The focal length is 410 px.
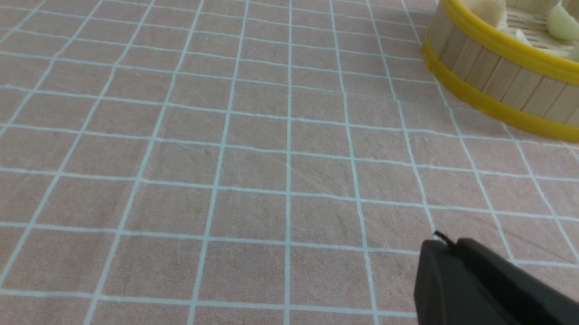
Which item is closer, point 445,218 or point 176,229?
point 176,229

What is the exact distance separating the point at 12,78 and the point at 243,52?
0.186 meters

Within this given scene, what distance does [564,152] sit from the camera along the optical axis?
34.0 centimetres

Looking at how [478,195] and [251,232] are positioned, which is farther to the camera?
[478,195]

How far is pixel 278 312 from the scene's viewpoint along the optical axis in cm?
21.0

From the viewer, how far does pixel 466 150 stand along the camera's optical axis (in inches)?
12.78

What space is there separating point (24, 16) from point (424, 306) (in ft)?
1.398

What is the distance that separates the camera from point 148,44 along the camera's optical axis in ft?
1.215

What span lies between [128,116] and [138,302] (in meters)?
0.148

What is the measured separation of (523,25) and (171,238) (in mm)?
438

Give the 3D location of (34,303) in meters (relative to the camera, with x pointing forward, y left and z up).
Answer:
(0.197, 0.124, -0.066)

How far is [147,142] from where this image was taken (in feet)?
0.931

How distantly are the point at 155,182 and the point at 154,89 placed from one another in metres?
0.100

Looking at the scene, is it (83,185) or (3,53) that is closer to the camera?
(83,185)

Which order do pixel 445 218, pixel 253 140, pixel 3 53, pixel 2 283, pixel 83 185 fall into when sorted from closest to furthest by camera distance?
pixel 2 283, pixel 83 185, pixel 445 218, pixel 253 140, pixel 3 53

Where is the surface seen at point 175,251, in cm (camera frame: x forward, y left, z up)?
(22.7, 6.4, -4.7)

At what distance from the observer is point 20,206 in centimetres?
23.4

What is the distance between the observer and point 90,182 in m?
0.253

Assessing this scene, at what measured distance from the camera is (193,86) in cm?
33.5

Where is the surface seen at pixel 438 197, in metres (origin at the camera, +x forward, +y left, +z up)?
(0.283, -0.102, -0.021)

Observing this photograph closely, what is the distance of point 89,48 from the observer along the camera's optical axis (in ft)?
1.158

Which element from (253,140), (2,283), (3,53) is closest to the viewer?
(2,283)

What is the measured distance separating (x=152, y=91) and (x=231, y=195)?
0.123 m
